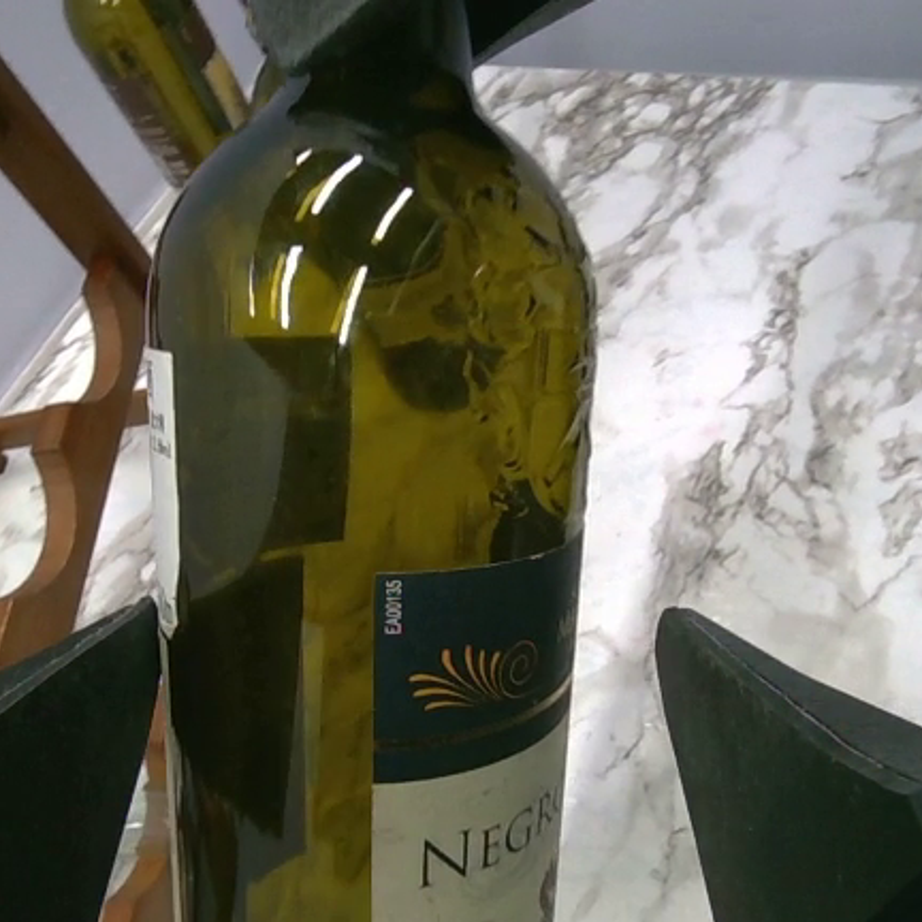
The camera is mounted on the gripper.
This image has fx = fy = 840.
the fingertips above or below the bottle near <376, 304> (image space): below
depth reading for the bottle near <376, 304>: 11.0 centimetres
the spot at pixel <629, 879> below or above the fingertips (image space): below
